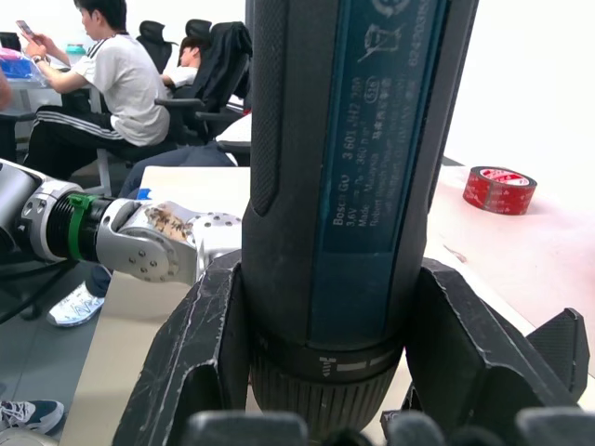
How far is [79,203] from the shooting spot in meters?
0.270

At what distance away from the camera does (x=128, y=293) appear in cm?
33.0

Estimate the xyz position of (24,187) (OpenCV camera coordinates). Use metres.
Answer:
(-0.211, -0.025, 0.281)

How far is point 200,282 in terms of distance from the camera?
0.074m

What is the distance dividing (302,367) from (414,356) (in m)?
0.025

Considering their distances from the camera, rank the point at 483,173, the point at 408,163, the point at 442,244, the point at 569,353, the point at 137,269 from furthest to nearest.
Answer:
the point at 483,173 > the point at 442,244 > the point at 137,269 > the point at 569,353 > the point at 408,163

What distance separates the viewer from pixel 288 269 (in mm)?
65

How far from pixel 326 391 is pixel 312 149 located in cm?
5.0

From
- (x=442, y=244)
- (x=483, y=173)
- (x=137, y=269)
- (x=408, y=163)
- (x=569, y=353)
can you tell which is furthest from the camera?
(x=483, y=173)

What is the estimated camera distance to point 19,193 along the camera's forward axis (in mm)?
277

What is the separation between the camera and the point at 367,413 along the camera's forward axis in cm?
8.4

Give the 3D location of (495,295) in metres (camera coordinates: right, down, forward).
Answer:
(0.202, 0.077, 0.378)

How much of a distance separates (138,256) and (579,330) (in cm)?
25.6

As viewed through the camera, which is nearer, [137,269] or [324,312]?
[324,312]

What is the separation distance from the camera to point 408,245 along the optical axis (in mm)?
66

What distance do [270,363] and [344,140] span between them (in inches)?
1.92

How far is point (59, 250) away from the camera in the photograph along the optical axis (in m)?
0.276

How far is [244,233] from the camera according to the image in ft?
0.233

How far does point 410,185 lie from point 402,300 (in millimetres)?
24

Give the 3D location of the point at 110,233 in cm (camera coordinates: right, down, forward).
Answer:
(-13.6, 1.0, 26.3)

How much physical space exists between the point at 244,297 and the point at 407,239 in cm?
3.6

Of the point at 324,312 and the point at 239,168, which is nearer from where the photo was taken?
the point at 324,312
